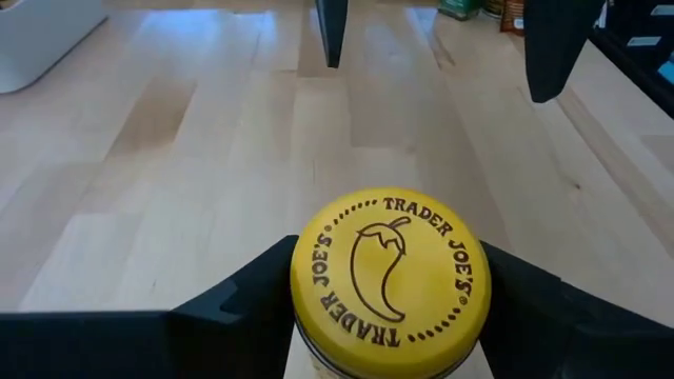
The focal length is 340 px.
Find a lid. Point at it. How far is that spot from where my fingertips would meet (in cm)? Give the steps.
Where the fingertips would meet: at (371, 252), depth ≈ 11.0 cm
Lid: at (392, 284), depth ≈ 7.7 cm
Forward = object depth − fingertip depth = 7.7 − 11.0 = -3.3 cm
Right of the fingertips ≈ 0.2 cm
Down from the fingertips ≈ 0.2 cm
Total distance = √(forward² + right² + down²) = √((-3.3)² + 0.2² + 0.2²) = 3.3 cm
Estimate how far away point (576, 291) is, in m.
0.068
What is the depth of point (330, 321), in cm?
7.4
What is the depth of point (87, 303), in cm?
18.4
